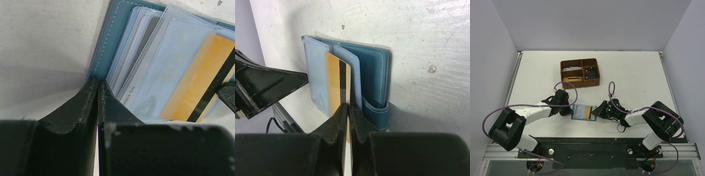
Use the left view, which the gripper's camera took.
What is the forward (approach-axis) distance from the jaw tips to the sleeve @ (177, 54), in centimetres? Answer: About 2.4 cm
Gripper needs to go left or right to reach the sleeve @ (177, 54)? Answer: Right
